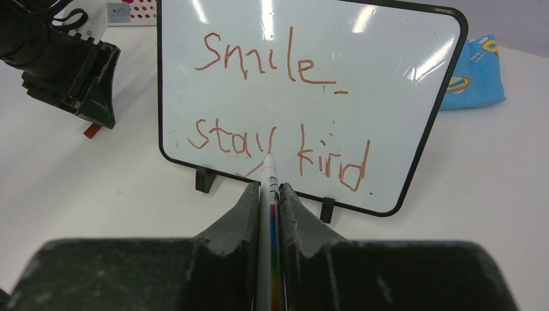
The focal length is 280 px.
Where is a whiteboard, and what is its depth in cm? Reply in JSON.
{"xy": [325, 94], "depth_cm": 27.9}
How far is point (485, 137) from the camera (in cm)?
40.6
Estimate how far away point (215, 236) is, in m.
0.078
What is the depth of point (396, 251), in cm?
3.3
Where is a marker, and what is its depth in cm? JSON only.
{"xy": [267, 223], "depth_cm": 11.2}
